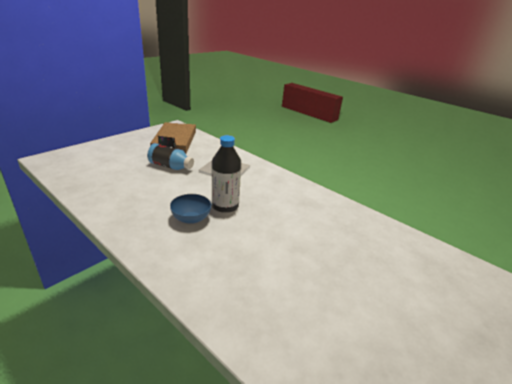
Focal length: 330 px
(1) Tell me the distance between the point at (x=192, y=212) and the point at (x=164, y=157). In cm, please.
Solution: 21.8
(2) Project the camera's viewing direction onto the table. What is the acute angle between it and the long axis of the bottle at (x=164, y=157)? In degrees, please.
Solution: 70
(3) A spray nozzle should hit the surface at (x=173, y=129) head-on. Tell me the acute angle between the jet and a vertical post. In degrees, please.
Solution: 0
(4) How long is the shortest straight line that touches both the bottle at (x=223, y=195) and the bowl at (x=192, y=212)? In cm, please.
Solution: 1.7
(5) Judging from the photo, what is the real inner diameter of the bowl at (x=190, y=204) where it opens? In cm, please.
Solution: 8.4
